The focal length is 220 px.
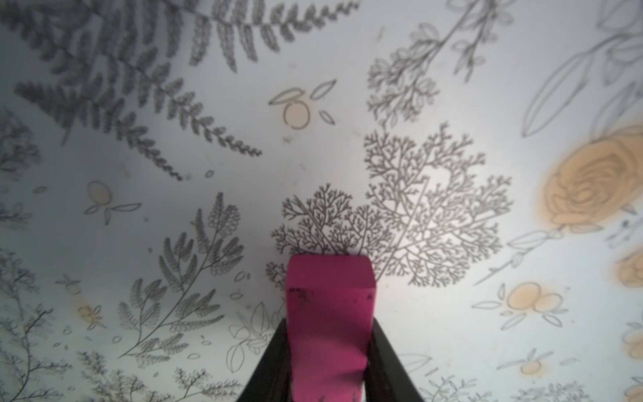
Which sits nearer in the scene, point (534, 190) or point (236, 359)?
point (534, 190)

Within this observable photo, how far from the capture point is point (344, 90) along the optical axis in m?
0.061

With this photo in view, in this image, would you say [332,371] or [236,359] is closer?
[332,371]

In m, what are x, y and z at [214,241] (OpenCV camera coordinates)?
(-0.040, 0.014, 0.082)

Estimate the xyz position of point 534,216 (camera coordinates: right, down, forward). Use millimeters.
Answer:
(66, 5, 72)

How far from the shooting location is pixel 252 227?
0.079 meters

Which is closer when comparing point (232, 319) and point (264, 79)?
point (264, 79)

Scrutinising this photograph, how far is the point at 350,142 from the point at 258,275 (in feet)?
0.191

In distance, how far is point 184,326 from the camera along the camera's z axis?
101 millimetres

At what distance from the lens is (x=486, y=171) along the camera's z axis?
0.067 m

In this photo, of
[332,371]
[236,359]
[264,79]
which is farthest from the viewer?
[236,359]

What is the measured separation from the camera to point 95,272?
0.299 feet

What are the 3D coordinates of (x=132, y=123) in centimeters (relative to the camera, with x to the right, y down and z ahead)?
(-5.7, -2.1, 6.7)

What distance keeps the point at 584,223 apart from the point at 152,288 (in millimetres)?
157

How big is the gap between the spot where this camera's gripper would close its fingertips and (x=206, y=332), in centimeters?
5.4

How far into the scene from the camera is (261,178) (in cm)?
7.2

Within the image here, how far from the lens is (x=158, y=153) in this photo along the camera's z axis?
0.230 ft

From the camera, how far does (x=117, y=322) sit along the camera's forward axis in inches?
4.05

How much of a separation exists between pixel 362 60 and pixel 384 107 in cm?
1.2

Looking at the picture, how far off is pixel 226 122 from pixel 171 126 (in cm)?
1.7

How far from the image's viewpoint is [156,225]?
3.17 inches

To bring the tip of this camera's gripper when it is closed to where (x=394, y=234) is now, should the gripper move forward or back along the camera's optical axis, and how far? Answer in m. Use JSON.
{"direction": "back", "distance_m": 0.018}

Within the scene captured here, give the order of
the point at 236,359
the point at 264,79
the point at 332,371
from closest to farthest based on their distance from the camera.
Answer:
the point at 264,79
the point at 332,371
the point at 236,359

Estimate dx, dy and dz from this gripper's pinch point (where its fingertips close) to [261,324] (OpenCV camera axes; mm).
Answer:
(-28, 0, 3)

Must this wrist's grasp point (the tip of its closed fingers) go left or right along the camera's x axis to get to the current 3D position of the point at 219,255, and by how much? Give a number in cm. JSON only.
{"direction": "left", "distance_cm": 3.9}

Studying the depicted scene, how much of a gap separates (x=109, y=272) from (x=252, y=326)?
0.200 feet
